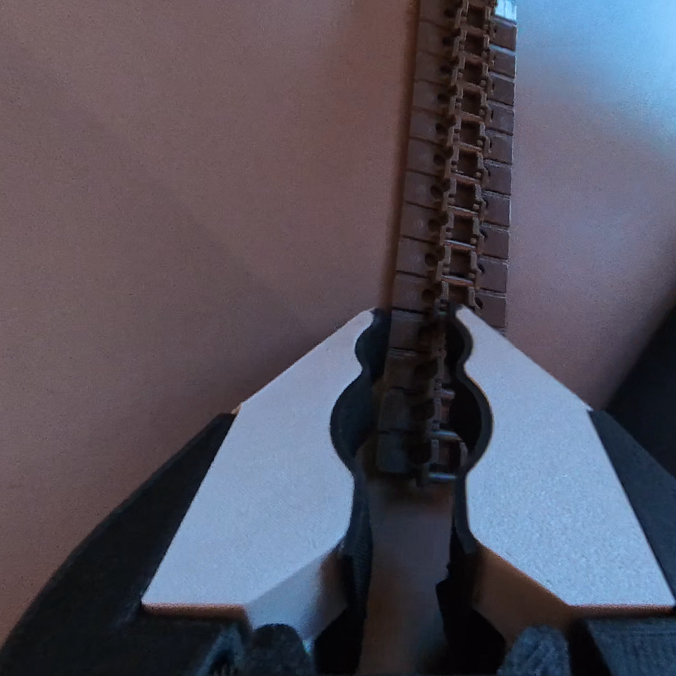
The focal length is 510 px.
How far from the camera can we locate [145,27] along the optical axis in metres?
0.168

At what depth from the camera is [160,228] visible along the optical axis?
154 mm

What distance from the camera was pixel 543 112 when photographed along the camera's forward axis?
188 mm

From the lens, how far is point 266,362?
0.148 m

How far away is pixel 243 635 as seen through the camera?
0.064 metres

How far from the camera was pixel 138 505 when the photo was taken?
0.082m

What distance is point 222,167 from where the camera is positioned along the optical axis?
0.529 feet

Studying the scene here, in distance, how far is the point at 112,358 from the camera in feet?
0.468

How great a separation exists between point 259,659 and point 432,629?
0.096m

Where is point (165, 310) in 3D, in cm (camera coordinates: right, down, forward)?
(-4.4, -0.7, 14.8)

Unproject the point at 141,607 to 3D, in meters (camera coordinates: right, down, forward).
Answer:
(-0.024, 0.034, 0.067)

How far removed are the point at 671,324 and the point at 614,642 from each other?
0.148 m

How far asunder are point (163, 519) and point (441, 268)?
0.355 ft

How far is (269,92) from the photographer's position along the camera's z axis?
0.170 m

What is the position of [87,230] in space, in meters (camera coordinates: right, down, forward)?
(-0.064, -0.028, 0.150)

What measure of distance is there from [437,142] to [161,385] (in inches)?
4.55
